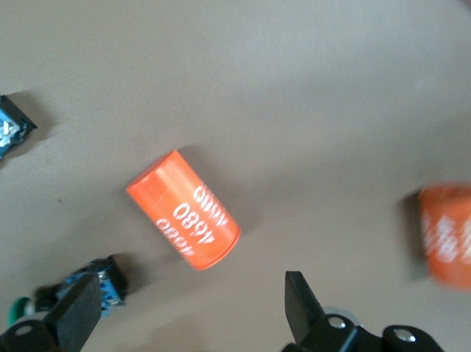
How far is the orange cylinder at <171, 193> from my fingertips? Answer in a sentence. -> The orange cylinder at <171, 193> is located 2.6 inches from the end effector's fingertips.
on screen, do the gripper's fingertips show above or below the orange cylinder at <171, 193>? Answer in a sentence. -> The gripper's fingertips appear below the orange cylinder at <171, 193> in the photo.
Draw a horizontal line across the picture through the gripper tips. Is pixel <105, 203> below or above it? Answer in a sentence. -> In the picture, pixel <105, 203> is above the gripper tips.
